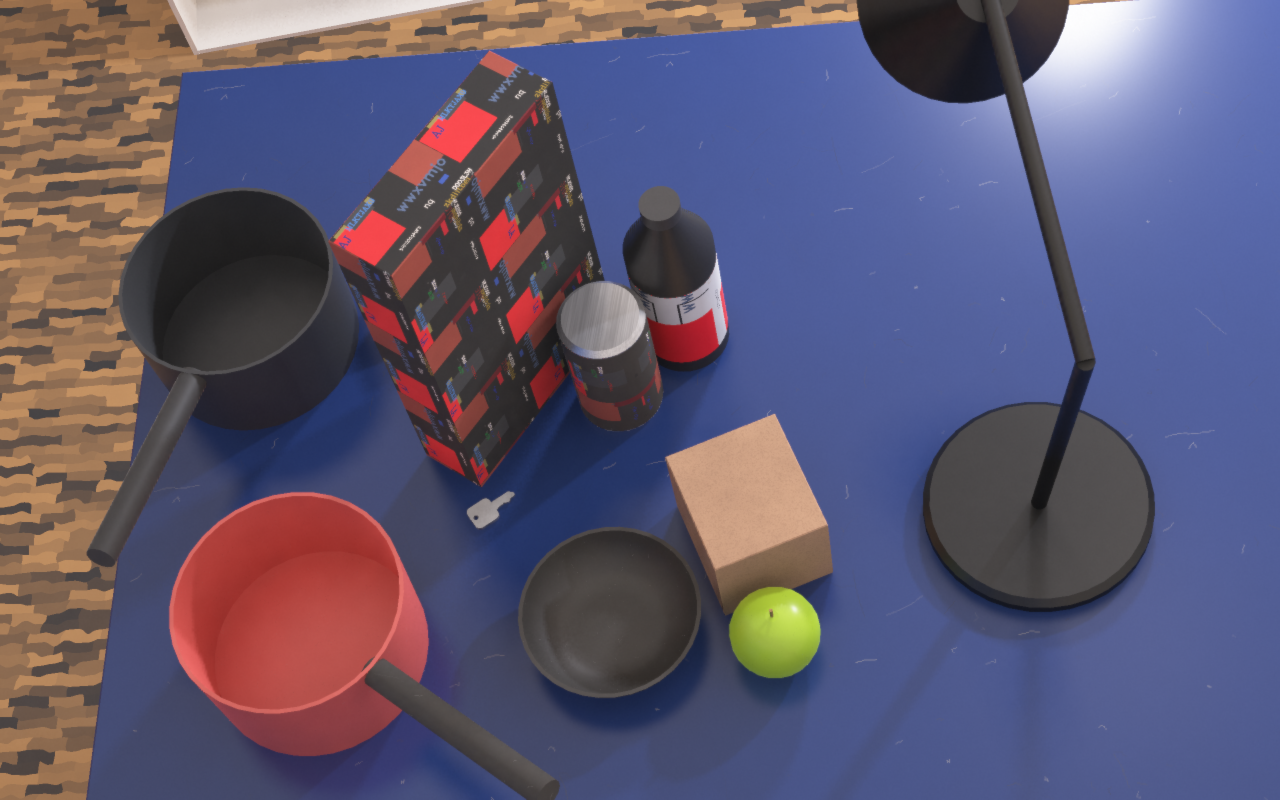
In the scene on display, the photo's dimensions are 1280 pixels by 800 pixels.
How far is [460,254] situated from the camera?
1449 mm

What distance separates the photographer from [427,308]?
144.5 cm

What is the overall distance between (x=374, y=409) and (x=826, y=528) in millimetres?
396

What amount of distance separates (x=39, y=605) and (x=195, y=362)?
767 mm

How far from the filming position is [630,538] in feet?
5.20

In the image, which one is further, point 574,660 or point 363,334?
point 363,334

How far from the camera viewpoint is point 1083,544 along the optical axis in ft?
5.08

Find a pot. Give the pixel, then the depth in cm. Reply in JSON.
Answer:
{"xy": [226, 315], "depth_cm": 175.4}

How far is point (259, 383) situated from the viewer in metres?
1.64

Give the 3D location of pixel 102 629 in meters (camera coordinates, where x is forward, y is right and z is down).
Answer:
(2.364, -0.591, 0.252)

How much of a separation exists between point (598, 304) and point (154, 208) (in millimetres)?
1210

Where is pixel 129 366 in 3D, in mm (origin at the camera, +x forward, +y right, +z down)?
(2526, -600, -39)

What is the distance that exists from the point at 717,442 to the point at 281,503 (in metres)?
0.32

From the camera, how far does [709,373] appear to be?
1.68 m

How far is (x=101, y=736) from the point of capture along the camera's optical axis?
1.59 m

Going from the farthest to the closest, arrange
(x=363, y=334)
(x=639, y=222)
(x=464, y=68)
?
(x=464, y=68) > (x=363, y=334) > (x=639, y=222)

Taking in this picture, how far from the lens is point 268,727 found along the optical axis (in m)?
1.51

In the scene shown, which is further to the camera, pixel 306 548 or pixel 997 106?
pixel 997 106
